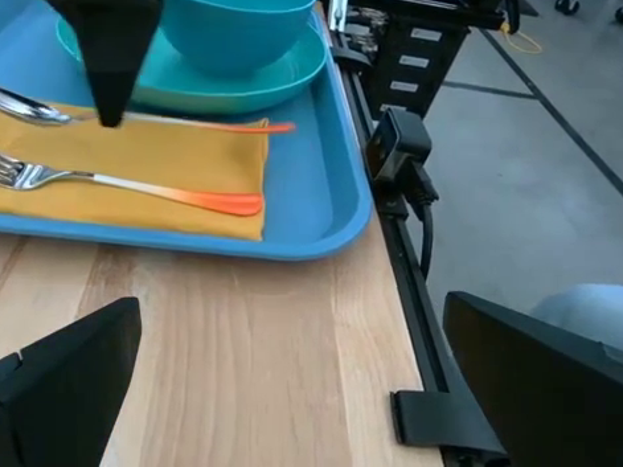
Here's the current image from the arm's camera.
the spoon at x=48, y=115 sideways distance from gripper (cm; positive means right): -13.7
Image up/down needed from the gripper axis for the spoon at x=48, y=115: up
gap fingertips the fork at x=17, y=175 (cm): 24.0
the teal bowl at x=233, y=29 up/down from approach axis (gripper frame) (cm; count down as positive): -9.3
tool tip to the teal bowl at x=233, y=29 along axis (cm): 29.0
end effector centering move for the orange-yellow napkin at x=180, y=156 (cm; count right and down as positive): (-6.2, -0.1)
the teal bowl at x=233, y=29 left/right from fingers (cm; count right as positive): -2.4
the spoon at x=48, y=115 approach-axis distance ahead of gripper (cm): 17.9
